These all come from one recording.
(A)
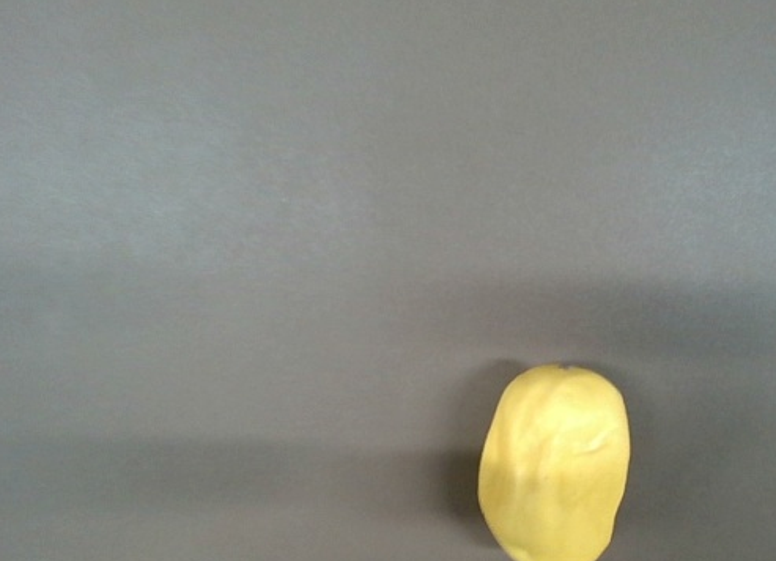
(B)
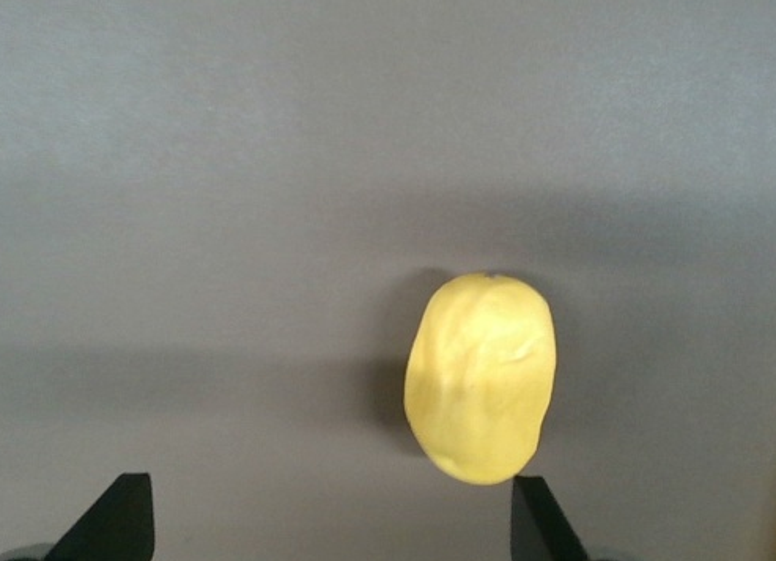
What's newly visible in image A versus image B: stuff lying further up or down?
up
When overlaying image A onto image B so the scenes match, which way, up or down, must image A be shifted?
up
